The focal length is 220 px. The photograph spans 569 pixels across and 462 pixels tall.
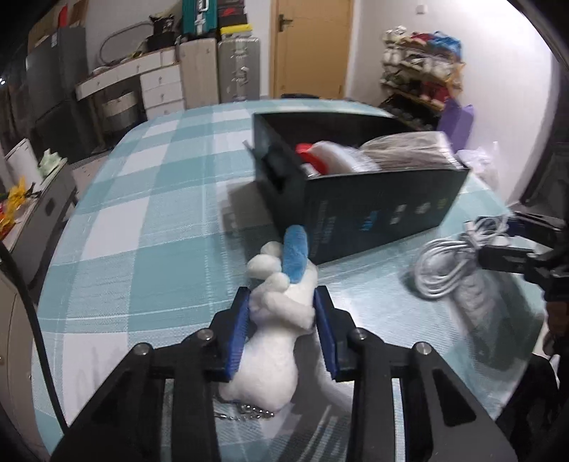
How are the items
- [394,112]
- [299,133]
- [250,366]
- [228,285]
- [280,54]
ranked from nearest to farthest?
[250,366] < [228,285] < [299,133] < [394,112] < [280,54]

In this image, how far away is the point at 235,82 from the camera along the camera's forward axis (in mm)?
1427

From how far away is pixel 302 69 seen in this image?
74.36 inches

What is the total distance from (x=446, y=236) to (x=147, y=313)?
0.900 feet

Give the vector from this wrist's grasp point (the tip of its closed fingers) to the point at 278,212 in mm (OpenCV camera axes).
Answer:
(-3, -52, 28)

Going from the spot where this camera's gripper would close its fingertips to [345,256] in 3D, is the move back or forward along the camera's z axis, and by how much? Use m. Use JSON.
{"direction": "forward", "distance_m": 0.029}

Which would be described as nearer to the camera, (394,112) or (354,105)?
(354,105)

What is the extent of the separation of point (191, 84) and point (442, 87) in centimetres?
186.3

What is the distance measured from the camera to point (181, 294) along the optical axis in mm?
132

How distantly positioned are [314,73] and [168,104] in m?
1.613

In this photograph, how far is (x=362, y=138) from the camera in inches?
8.77

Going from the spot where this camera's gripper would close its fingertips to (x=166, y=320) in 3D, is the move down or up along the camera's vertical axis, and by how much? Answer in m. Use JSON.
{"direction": "down", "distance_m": 0.019}

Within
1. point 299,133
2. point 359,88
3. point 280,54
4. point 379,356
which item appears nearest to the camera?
point 379,356

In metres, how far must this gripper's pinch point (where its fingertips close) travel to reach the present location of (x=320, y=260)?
0.038

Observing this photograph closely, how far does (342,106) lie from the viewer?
19.76 inches

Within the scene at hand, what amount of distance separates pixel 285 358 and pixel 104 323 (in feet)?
0.423

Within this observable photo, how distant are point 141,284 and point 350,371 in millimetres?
145

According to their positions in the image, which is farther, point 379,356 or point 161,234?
point 161,234

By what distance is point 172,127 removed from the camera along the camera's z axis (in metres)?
0.357

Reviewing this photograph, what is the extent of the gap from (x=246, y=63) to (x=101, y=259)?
72.59 inches

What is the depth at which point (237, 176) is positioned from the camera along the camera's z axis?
22.8 cm

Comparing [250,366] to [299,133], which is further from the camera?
[299,133]

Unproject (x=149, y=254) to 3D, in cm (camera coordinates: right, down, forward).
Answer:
(-10.7, 1.4, 15.2)

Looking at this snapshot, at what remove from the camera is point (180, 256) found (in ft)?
0.503

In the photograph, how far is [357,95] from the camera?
2.092 meters

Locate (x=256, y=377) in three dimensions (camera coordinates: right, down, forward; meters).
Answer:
(-0.012, 0.064, 0.084)

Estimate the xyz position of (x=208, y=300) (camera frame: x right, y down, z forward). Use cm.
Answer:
(-4.8, 4.1, 13.1)
